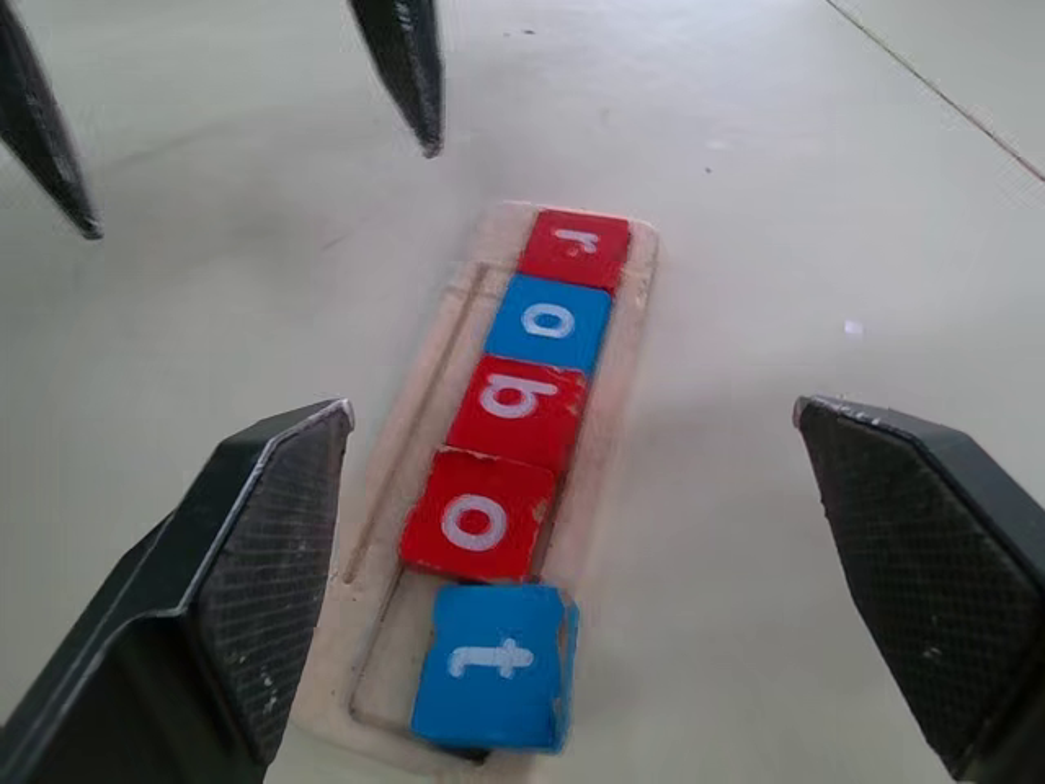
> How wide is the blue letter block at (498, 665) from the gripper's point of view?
approx. 30 mm
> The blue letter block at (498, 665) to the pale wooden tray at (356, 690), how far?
approx. 36 mm
